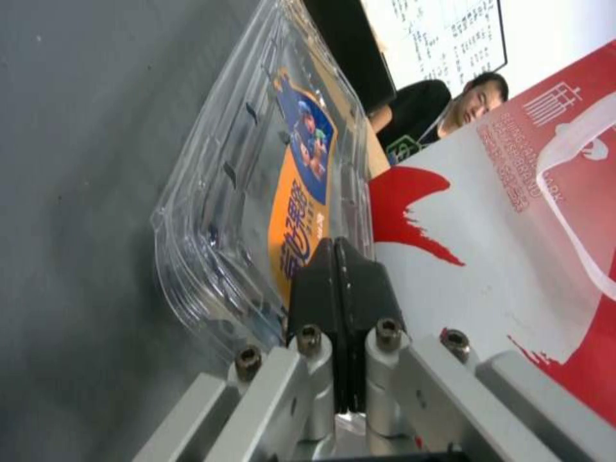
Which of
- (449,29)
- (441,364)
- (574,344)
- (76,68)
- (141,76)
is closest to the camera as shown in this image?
(441,364)

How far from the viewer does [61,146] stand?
0.09m

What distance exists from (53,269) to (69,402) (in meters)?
0.03

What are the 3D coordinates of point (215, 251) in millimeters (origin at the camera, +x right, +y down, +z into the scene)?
(-38, 5, 129)

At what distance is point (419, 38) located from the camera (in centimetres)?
246.9

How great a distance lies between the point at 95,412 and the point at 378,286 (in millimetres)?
89

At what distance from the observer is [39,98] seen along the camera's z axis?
0.09 metres

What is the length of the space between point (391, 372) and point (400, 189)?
11.54 inches

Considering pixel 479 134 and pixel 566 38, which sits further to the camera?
pixel 566 38

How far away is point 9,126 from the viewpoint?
8.0 centimetres

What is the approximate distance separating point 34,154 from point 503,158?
1.139ft

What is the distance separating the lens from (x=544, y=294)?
242mm

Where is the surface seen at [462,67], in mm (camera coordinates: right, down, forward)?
(1291, -1047, 2589)

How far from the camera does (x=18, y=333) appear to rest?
0.07 meters

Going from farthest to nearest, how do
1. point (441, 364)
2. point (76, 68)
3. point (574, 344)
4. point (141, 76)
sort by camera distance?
point (574, 344)
point (141, 76)
point (76, 68)
point (441, 364)

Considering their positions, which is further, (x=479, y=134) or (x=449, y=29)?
(x=449, y=29)

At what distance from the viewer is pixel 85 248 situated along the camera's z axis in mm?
87

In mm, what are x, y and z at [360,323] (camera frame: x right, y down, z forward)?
(17, 21, 100)

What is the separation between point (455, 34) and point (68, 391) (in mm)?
2922

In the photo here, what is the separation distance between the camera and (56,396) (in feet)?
0.23

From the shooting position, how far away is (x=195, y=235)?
12.5 centimetres

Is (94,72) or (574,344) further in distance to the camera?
(574,344)
